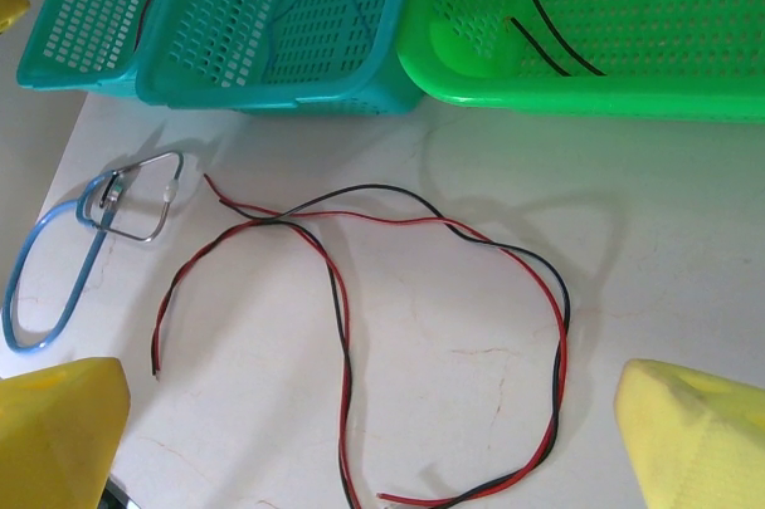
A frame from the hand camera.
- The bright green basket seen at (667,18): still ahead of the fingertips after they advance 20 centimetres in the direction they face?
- yes
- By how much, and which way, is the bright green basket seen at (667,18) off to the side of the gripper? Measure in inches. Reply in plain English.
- The left/right displacement of the bright green basket seen at (667,18) relative to the tool tip is 7.3 inches right.
